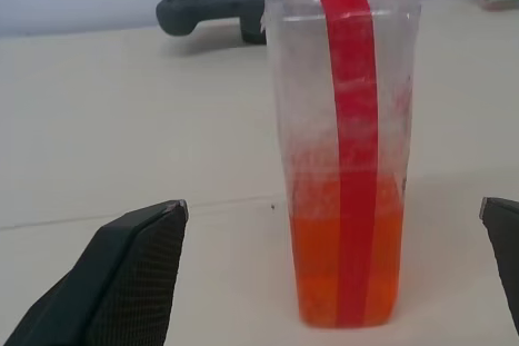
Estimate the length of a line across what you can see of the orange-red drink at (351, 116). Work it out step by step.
Actual size ≈ 4.6 cm
Endpoints: (276, 116), (411, 116)
Size in pixels = 411 − 276 = 135 px
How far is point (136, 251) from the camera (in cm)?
7.3
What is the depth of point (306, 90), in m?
0.132
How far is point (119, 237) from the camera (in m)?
0.074
